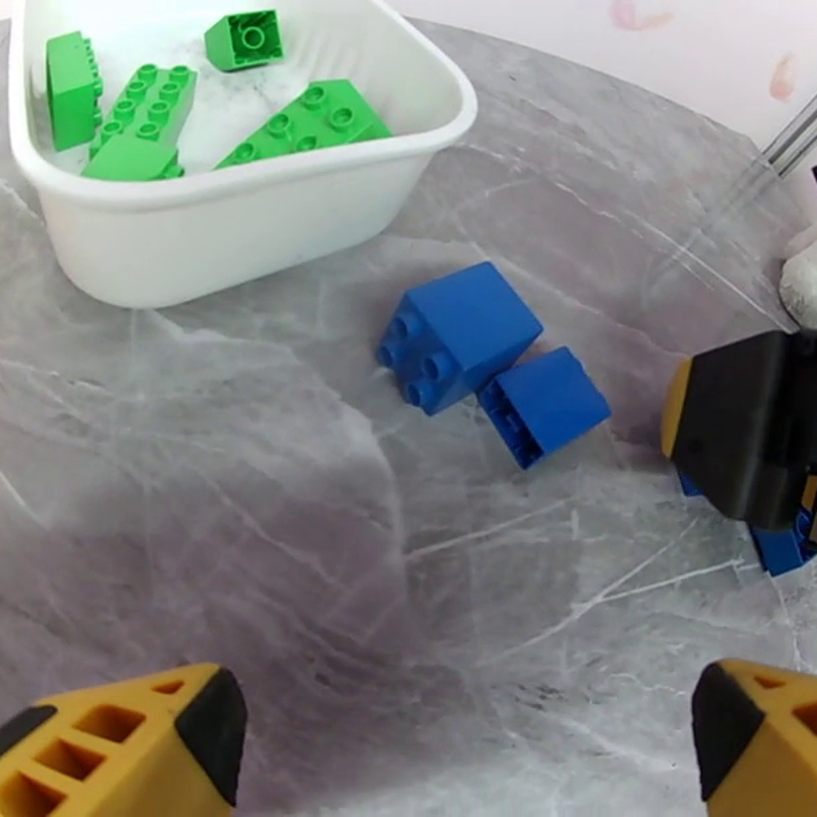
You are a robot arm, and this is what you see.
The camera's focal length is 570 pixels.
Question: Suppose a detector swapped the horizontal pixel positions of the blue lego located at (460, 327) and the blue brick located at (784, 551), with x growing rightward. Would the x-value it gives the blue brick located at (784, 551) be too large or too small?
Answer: too small

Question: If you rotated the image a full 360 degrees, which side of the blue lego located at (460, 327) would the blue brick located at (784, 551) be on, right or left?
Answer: right

